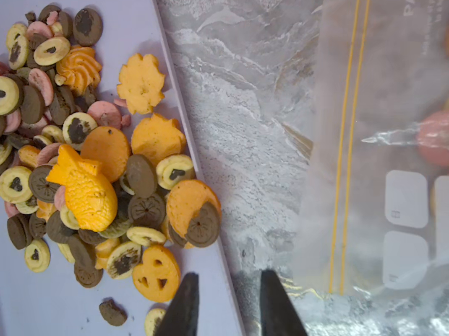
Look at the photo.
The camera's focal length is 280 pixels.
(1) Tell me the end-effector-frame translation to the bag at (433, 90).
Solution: Right: 12.3 cm; up: 3.1 cm; forward: 10.0 cm.
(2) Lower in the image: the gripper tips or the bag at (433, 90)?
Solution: The gripper tips.
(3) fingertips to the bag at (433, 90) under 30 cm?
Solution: Yes.
